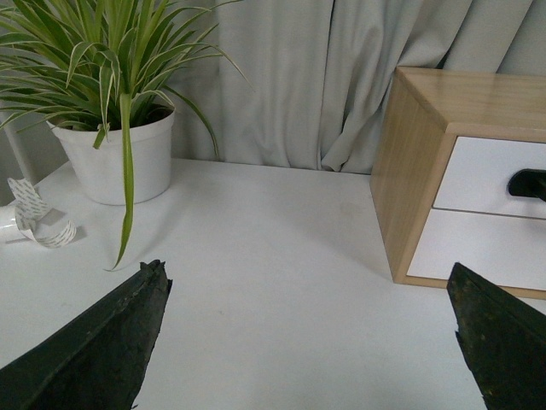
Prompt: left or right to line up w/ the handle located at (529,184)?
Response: right

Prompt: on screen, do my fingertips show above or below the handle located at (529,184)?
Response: below

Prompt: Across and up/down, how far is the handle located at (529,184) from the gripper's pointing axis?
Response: 9.1 inches right, 2.8 inches down

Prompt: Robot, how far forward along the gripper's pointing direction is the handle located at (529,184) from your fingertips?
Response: 8.2 inches

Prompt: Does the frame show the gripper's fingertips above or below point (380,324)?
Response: above

